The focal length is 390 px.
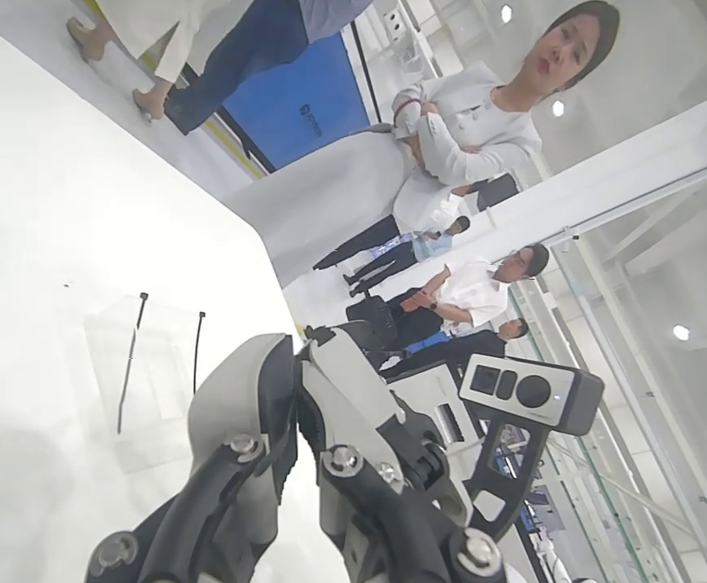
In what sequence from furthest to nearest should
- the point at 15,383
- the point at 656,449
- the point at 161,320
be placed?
the point at 656,449
the point at 161,320
the point at 15,383

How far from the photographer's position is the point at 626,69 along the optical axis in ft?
10.496

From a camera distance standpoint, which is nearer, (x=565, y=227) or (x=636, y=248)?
(x=565, y=227)

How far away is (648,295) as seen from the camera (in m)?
3.839

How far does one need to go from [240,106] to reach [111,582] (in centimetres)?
279.3

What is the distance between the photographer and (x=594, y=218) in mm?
2850

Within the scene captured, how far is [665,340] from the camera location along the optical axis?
375.5 cm

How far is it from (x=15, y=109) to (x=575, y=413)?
0.422 metres

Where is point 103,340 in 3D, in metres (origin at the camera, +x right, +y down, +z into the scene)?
(-0.186, 0.034, 0.256)

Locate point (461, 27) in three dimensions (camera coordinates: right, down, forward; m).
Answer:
(1.040, -2.613, 4.403)

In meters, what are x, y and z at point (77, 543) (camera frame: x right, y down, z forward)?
(-0.152, 0.139, 0.169)

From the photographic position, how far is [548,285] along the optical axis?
4318mm

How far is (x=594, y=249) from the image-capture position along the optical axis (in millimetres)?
4034

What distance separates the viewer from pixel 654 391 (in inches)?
147.37

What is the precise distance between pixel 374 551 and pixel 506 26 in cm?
495.0

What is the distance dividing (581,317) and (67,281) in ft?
15.140

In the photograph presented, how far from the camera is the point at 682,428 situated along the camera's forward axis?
3652mm

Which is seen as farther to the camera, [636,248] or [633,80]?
[636,248]

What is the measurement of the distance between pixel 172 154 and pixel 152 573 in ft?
6.623

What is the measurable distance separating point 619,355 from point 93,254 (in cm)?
458.2

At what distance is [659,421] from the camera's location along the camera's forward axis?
3730 mm

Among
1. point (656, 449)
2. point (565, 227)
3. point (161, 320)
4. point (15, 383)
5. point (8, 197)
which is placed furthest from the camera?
point (656, 449)
